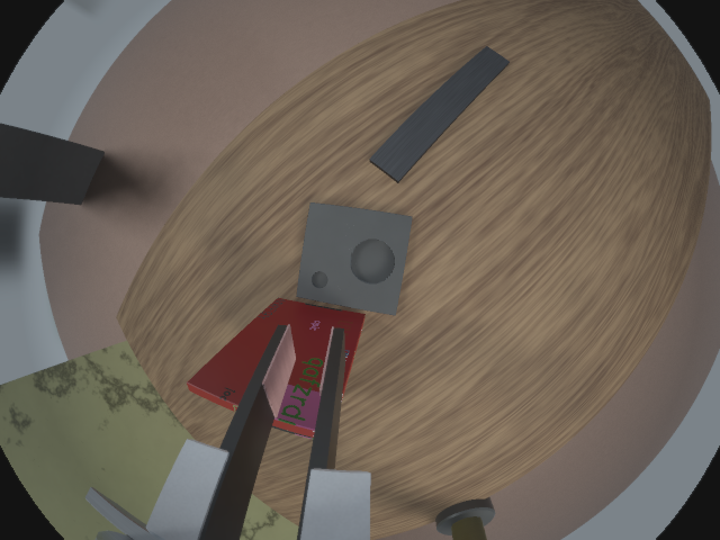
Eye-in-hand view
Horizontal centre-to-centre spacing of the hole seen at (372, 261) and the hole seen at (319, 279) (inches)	2
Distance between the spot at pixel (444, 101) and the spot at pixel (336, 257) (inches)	7
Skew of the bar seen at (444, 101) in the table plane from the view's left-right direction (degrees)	50
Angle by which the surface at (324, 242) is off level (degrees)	0
